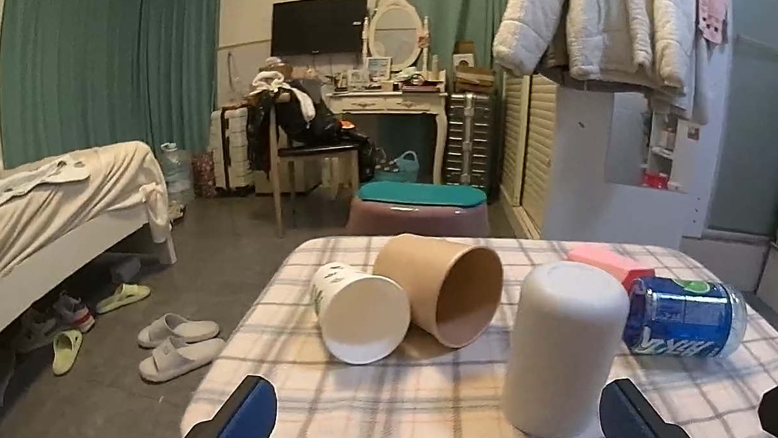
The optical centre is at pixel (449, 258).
From the gripper camera's point of view, where exactly is the blue bottle? Please answer with x, y, z in m using the axes x right, y down, z forward.
0.196, 0.040, 0.282

